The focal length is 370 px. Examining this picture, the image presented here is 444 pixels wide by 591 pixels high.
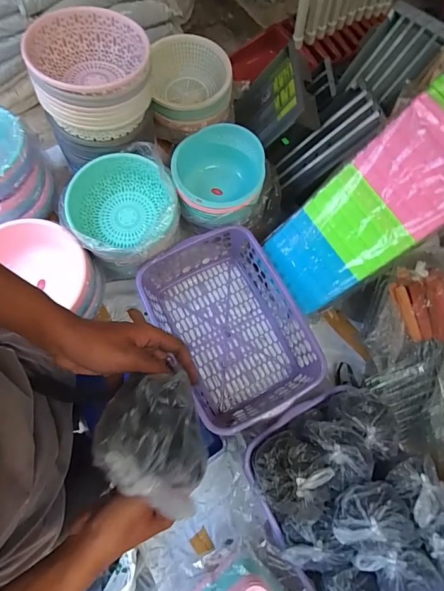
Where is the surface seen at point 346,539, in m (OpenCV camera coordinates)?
(0.223, 0.436, 0.663)

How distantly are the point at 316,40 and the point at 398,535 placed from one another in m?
1.288

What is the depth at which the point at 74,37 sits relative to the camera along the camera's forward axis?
820 millimetres

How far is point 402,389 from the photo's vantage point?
826 millimetres

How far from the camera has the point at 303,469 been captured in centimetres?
68.1

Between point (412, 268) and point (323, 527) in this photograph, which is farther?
point (412, 268)

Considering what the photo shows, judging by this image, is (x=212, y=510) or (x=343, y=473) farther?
(x=212, y=510)

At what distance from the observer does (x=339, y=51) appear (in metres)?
1.157

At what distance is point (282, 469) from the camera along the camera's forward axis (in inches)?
27.38

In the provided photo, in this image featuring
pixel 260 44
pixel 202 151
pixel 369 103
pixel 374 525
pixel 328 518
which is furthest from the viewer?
pixel 260 44

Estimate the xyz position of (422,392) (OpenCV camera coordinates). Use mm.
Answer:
(449, 219, 831)

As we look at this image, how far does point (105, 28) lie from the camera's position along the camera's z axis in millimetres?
816

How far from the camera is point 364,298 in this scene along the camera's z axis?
3.139 feet

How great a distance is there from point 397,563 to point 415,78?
97.3 centimetres

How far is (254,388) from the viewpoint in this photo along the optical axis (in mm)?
956

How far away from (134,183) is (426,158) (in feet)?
2.090

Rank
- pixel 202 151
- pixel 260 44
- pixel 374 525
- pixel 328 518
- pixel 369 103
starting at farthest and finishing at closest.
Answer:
pixel 260 44, pixel 202 151, pixel 369 103, pixel 328 518, pixel 374 525

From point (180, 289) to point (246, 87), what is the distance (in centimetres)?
59.0

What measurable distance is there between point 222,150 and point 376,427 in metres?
0.737

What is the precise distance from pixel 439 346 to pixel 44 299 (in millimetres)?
771

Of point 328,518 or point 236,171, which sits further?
point 236,171

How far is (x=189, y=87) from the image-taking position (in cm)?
104.3

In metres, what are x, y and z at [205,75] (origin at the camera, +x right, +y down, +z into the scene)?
(-0.046, -0.606, 1.021)
